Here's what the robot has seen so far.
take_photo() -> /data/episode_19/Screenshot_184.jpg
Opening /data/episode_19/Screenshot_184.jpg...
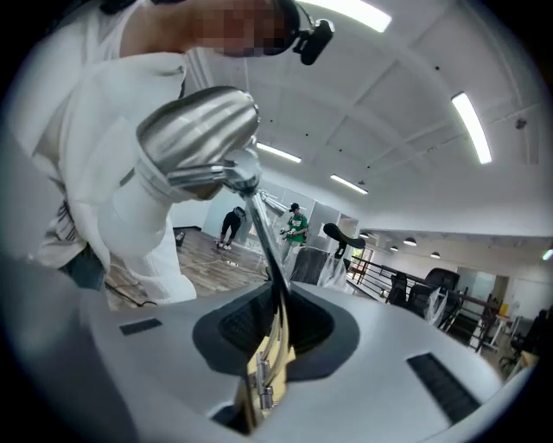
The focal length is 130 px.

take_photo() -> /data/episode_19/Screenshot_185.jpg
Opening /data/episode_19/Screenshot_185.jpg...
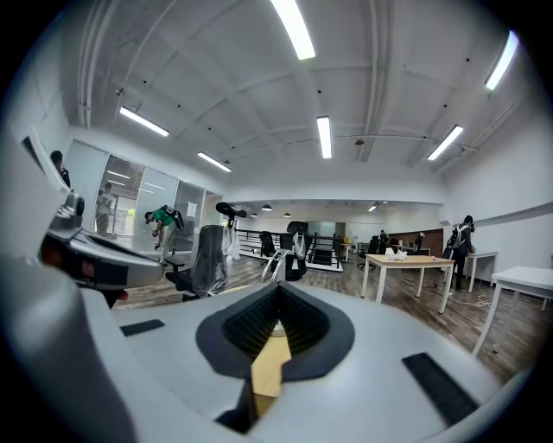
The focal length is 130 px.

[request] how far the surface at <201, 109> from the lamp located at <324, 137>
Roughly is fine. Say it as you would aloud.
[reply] ten feet
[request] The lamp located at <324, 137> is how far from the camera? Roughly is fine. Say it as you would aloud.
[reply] seven feet
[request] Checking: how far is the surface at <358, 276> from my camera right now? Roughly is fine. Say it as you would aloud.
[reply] ten feet
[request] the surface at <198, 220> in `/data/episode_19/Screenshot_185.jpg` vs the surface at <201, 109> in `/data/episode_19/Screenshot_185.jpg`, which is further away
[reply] the surface at <198, 220> in `/data/episode_19/Screenshot_185.jpg`
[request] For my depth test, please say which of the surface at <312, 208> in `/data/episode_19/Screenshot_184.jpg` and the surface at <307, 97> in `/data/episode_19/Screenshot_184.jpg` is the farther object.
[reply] the surface at <312, 208> in `/data/episode_19/Screenshot_184.jpg`
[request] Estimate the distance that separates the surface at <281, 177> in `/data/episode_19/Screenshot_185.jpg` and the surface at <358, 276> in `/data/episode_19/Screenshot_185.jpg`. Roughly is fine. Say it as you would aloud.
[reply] thirteen feet
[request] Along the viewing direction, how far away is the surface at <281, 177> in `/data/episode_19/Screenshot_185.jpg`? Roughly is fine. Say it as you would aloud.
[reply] fifteen feet
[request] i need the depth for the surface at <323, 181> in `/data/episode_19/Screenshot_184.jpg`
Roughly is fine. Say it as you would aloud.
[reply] sixteen feet
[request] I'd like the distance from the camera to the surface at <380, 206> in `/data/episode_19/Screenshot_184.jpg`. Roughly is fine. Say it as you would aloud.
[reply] twelve feet
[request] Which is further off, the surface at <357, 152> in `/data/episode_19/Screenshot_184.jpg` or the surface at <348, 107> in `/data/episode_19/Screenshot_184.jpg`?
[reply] the surface at <357, 152> in `/data/episode_19/Screenshot_184.jpg`
